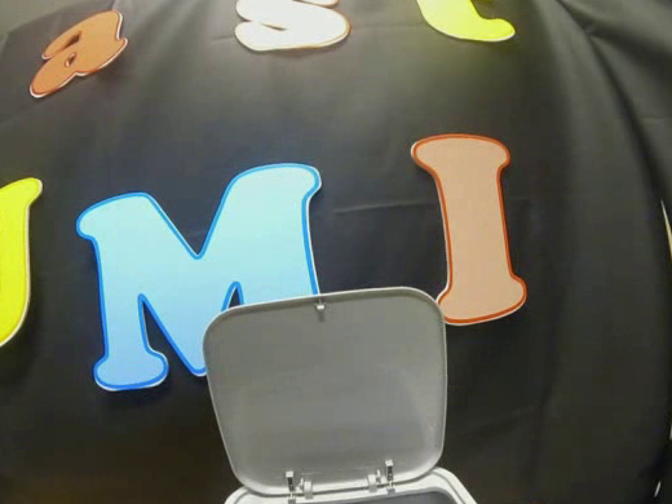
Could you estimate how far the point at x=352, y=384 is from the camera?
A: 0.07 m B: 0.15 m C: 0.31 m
C
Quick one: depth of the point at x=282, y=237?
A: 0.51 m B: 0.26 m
A
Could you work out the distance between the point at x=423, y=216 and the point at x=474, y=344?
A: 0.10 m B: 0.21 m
B
